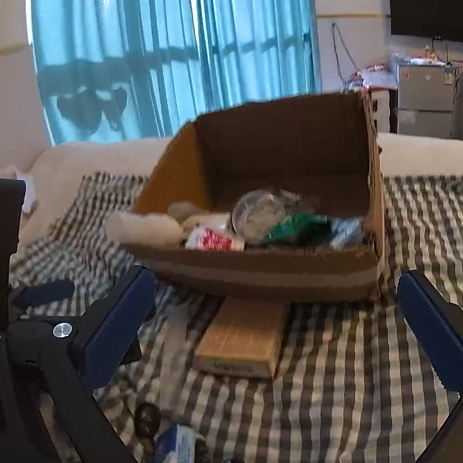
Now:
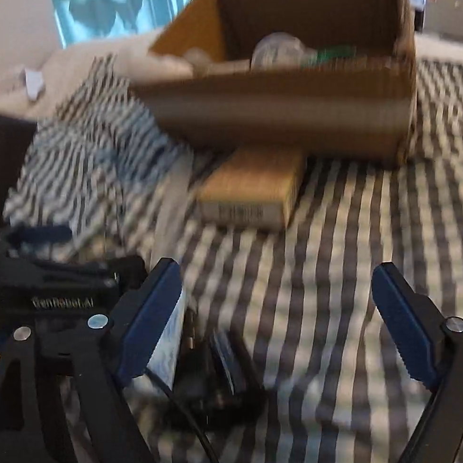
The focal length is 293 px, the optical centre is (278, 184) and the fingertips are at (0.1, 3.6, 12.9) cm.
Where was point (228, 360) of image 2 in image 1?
out of view
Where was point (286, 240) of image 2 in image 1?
[273, 387]
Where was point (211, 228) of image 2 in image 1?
[209, 378]
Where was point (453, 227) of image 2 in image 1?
[417, 366]
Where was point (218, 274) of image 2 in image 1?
[219, 417]
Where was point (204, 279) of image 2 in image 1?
[208, 420]
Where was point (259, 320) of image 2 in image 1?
[255, 453]
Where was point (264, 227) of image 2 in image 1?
[254, 377]
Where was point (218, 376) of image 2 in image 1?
out of view
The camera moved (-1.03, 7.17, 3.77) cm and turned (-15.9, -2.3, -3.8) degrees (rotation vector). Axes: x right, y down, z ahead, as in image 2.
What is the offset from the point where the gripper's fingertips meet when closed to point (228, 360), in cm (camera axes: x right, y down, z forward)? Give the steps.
In image 1: out of view, so can't triangulate
Depth ≈ 12.9 cm
Right of the camera ≈ -2.6 cm
Down from the camera ≈ 9.0 cm
Offset = (right, down, depth) - fingertips = (-2.6, 9.0, 12.9) - (0.1, 3.6, 12.9) = (-2.7, 5.4, 0.0) cm
Between the fingers? no
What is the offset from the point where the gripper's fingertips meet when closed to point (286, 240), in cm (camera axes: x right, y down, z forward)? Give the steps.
In image 1: (273, 387)
Lens distortion: too large to triangulate
Depth ≈ 21.4 cm
Right of the camera = (x - centre x) × depth / focal length = (286 - 278) × 21.4 / 293 = 0.6 cm
Down from the camera = (y - centre y) × depth / focal length = (240 - 184) × 21.4 / 293 = 4.1 cm
Offset = (right, down, depth) - fingertips = (0.6, 4.1, 21.4) - (0.1, 3.6, 12.9) = (0.5, 0.5, 8.5) cm
Between the fingers? no
